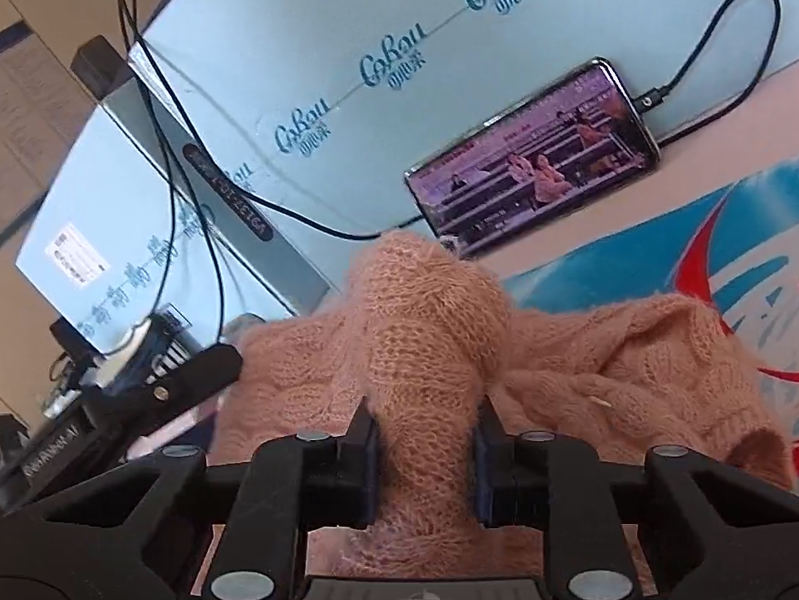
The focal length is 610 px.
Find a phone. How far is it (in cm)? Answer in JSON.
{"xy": [564, 146], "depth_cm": 35.7}
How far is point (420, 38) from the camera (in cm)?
36.1
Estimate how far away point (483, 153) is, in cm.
38.4
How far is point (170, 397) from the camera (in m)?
0.218
